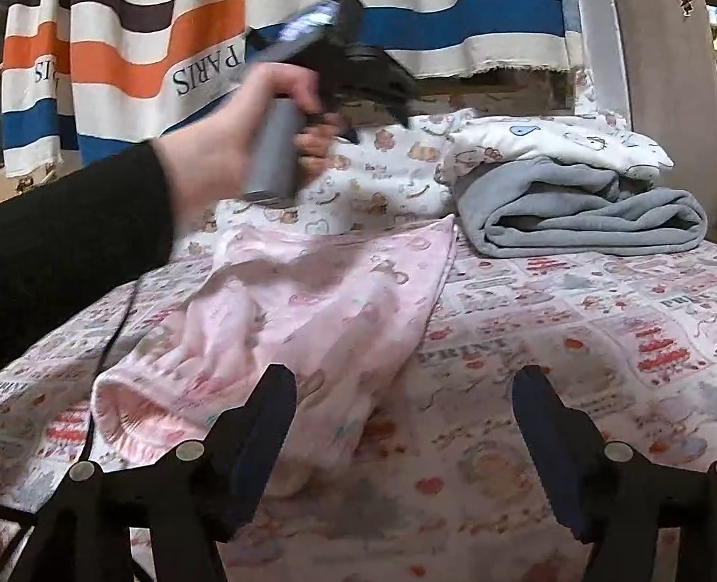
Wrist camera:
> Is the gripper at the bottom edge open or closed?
The gripper is open.
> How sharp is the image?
Somewhat soft, with motion blur on the hand
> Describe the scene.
A pink printed garment lies on a bed with a patterned sheet, in front of the camera's dark gripper jaws. A hand in a black sleeve reaches in from the left holding a grey and black device. Behind are folded fabrics, including a grey one, and a striped curtain.
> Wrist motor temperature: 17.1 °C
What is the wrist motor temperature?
The wrist motor temperature is 17.1 °C.
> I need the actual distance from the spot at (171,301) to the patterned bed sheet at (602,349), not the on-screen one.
~0.373 m
